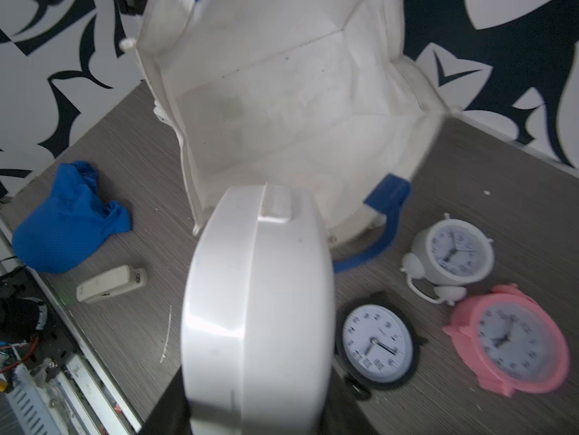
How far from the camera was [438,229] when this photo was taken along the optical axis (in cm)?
37.8

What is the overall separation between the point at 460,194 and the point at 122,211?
1.926 ft

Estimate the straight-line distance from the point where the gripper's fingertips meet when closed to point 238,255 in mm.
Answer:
49

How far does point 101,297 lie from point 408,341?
1.538ft

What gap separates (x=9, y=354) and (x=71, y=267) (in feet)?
0.452

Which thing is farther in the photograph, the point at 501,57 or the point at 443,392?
the point at 501,57

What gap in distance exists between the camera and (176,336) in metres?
0.363

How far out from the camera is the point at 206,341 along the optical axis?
59mm

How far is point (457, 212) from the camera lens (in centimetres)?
43.0

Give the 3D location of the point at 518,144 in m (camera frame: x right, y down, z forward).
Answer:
(0.396, -0.118, 0.479)

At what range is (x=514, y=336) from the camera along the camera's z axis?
33.7 cm

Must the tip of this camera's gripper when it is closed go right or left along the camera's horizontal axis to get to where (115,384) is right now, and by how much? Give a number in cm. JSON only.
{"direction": "left", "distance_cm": 25.5}

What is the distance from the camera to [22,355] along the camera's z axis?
1.080 ft

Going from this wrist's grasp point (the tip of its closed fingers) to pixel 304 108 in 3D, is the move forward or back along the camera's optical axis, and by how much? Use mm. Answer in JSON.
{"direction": "forward", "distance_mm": 257}

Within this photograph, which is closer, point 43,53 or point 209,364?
point 209,364

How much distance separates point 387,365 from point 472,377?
120mm

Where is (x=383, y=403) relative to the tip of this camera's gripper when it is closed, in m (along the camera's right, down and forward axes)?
(0.133, 0.179, 0.245)

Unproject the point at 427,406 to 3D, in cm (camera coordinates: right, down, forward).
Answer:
(17.7, 23.0, 34.0)

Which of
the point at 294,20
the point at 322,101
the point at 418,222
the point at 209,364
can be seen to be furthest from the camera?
the point at 418,222

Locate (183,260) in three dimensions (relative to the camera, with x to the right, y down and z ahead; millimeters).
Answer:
(-186, 69, 402)

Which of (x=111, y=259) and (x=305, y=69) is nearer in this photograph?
(x=305, y=69)

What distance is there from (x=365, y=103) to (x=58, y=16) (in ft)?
1.847

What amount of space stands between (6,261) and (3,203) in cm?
15.4

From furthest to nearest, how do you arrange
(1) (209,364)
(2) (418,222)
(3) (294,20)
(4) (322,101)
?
1. (2) (418,222)
2. (4) (322,101)
3. (3) (294,20)
4. (1) (209,364)

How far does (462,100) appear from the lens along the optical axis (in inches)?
20.29

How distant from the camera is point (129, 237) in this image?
418mm

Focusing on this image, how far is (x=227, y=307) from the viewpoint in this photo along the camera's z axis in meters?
0.061
